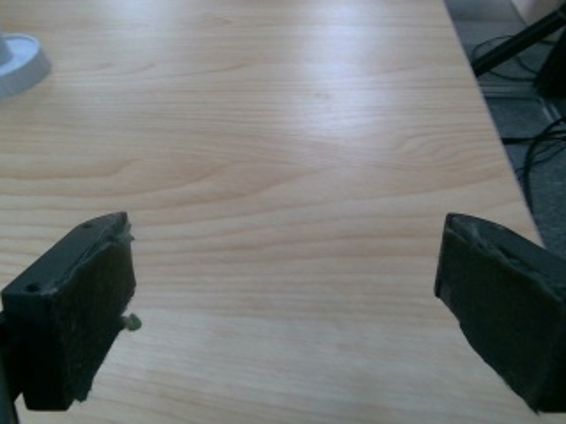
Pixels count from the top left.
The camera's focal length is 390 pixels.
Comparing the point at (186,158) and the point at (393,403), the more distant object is the point at (186,158).
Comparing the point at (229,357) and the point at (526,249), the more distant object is the point at (229,357).
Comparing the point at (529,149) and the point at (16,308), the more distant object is the point at (529,149).
